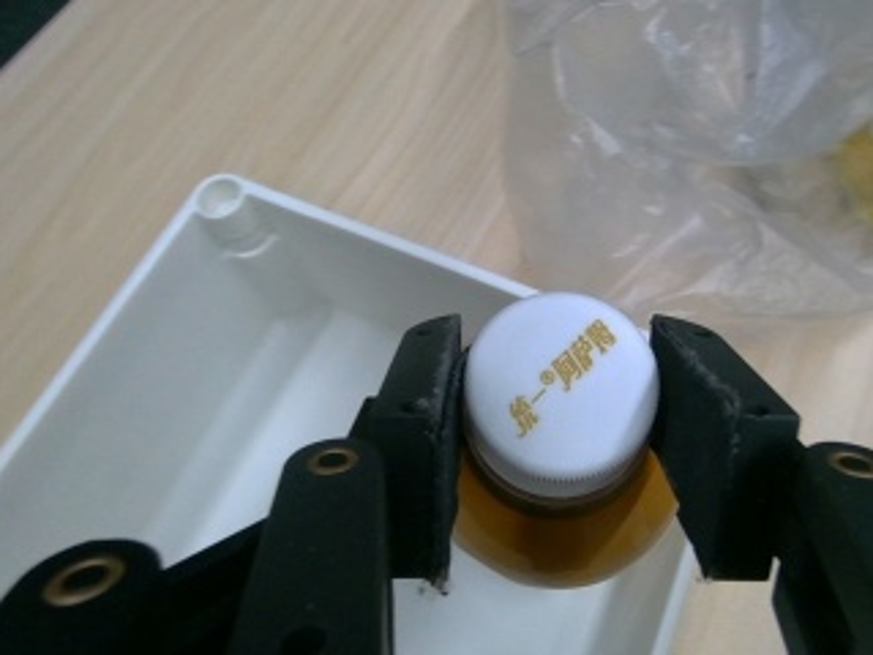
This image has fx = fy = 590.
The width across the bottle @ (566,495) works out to 2.8 cm.
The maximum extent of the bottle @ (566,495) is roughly 5.3 cm.
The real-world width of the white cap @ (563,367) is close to 3.0 cm.
